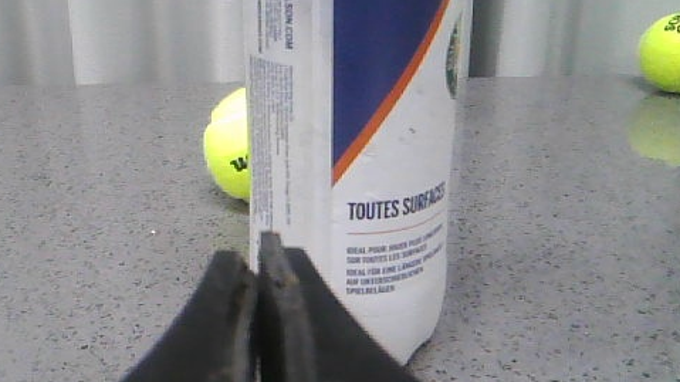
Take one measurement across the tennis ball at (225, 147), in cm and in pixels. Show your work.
Actual size ≈ 5.5 cm
Endpoints: (223, 98), (228, 195)
Size in pixels = √((228 − 223)² + (195 − 98)²) = 97 px
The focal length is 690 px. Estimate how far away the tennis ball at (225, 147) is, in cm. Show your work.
Distance = focal length × actual size / size in pixels = 690 × 5.5 / 97 = 39.1 cm
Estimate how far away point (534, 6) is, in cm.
63.6
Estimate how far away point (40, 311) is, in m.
0.301
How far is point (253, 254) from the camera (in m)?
0.282
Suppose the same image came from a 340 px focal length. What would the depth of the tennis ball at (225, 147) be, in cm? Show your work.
Distance = focal length × actual size / size in pixels = 340 × 5.5 / 97 = 19.3 cm
